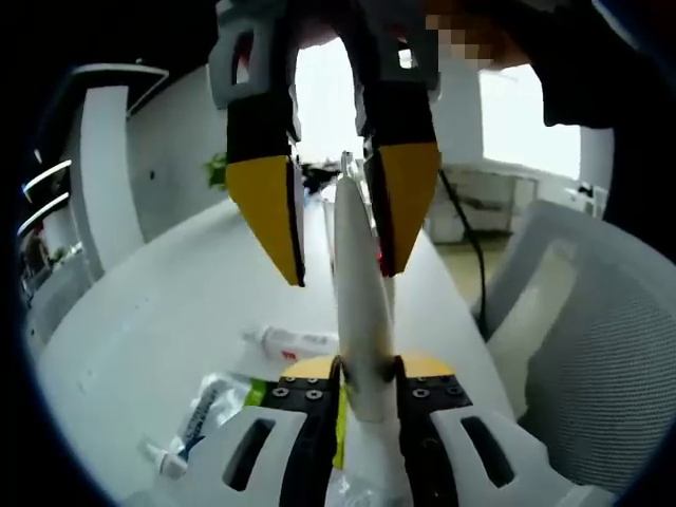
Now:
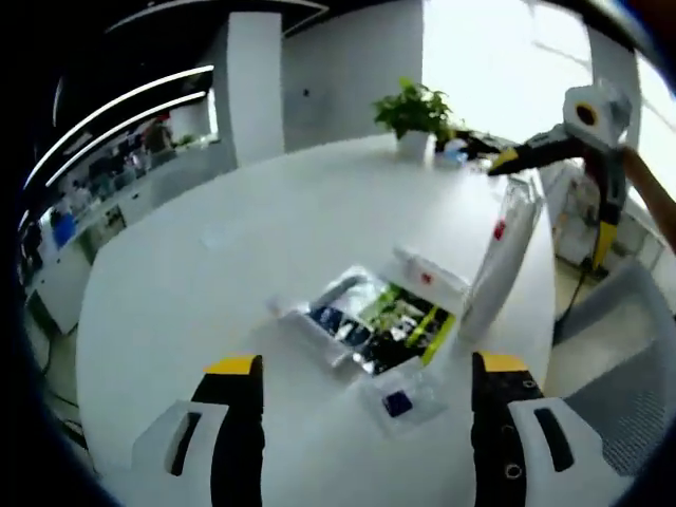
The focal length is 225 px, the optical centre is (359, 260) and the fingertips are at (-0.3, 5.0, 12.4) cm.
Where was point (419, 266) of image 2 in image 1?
[275, 343]
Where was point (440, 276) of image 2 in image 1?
[302, 345]
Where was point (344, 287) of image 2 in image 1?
[206, 406]
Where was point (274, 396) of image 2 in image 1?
out of view
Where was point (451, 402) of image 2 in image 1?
[402, 491]
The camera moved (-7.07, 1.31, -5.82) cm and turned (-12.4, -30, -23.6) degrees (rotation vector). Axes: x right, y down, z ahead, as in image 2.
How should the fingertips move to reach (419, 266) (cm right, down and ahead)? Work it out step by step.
Same point in image 1: (275, 343)
Lens distortion: too large to triangulate
Depth ≈ 29.3 cm
Right of the camera ≈ 8.1 cm
Down from the camera ≈ 0.8 cm
From the fingertips = (right, down, depth) − fingertips = (8.1, 0.8, 29.3) − (-0.3, 5.0, 12.4) = (8.4, -4.2, 16.9) cm
Between the fingers? no
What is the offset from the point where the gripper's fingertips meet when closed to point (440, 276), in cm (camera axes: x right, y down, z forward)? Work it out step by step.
Same point in image 1: (302, 345)
Lens distortion: too large to triangulate
Depth ≈ 27.4 cm
Right of the camera ≈ 10.5 cm
Down from the camera ≈ 2.0 cm
From the fingertips = (right, down, depth) − fingertips = (10.5, 2.0, 27.4) − (-0.3, 5.0, 12.4) = (10.8, -3.0, 15.0) cm
Between the fingers? no
